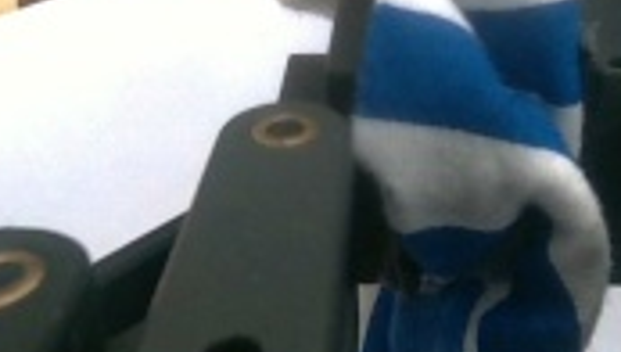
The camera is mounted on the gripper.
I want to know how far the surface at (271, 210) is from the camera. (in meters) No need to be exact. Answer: It's about 0.07 m away.
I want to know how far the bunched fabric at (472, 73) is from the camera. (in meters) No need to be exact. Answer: It's about 0.08 m away.
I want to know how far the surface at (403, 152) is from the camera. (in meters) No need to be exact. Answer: It's about 0.08 m away.
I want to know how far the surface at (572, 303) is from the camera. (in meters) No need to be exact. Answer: It's about 0.08 m away.
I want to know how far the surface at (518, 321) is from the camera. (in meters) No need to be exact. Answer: It's about 0.08 m away.
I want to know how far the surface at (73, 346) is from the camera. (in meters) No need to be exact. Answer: It's about 0.06 m away.
